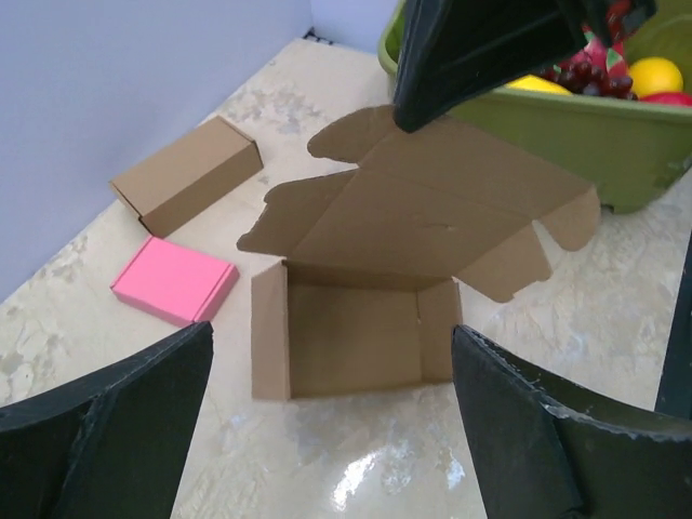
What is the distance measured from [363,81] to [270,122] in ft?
0.575

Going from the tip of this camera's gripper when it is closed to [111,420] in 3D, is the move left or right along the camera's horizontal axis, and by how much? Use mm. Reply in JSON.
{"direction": "left", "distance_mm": 41}

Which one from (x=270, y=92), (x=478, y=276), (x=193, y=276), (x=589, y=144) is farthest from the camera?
(x=270, y=92)

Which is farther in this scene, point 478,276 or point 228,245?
point 228,245

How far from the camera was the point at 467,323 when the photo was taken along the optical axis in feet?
1.496

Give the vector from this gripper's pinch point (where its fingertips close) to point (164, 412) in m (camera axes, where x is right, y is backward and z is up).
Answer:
(-0.041, 0.038, -0.015)

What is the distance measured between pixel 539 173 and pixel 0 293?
2.027 ft

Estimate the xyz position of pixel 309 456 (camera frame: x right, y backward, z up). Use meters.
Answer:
(-0.041, -0.395, -0.182)

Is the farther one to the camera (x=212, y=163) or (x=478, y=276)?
(x=212, y=163)

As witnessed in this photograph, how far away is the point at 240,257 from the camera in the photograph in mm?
529

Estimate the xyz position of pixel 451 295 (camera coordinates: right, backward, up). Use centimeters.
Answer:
(9.0, -38.4, -3.0)

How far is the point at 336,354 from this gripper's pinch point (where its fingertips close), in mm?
216

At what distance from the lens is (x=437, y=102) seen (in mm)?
183

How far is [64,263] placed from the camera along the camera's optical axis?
54.7cm

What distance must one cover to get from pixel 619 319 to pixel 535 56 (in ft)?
1.253

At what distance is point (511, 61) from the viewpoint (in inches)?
6.53

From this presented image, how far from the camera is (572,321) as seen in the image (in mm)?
447

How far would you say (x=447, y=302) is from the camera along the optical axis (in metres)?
0.389

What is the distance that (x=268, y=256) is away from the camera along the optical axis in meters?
0.526

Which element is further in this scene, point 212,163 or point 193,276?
point 212,163

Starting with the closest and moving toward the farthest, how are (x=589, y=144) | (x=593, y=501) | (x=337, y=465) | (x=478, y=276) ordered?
(x=593, y=501), (x=478, y=276), (x=337, y=465), (x=589, y=144)

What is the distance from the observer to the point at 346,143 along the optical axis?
0.202 m

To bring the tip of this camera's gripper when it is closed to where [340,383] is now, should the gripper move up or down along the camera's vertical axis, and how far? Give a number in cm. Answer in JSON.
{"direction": "down", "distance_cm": 7.7}

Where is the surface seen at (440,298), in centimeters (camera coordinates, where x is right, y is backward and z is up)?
(8.2, -39.5, -3.4)

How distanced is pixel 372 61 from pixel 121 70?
405 mm

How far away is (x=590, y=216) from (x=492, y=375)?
0.756 feet

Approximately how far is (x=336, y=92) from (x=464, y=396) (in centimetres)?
66.0
